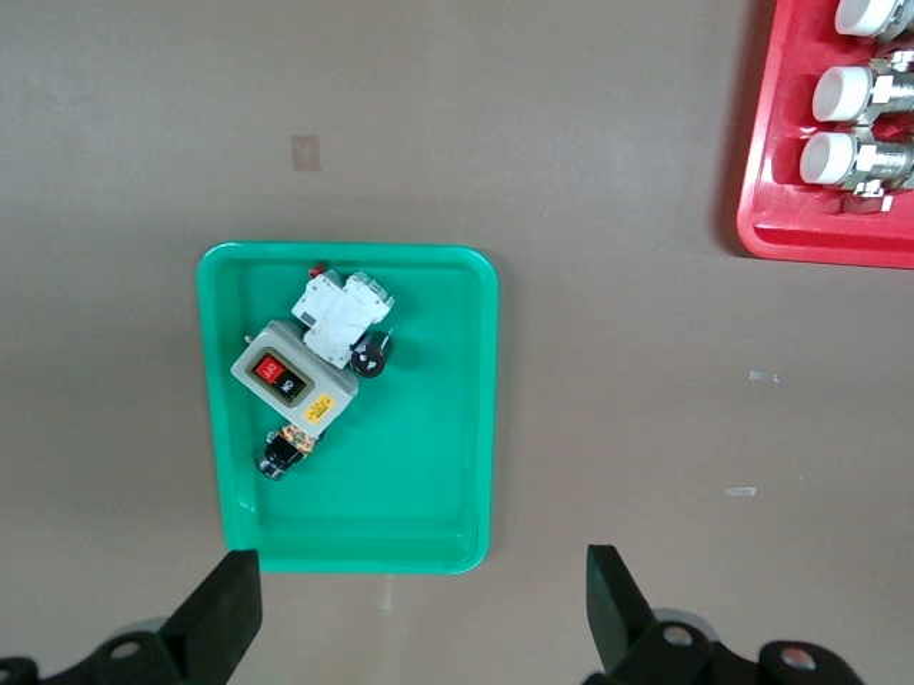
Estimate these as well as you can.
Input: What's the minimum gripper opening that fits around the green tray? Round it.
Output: 10 inches.
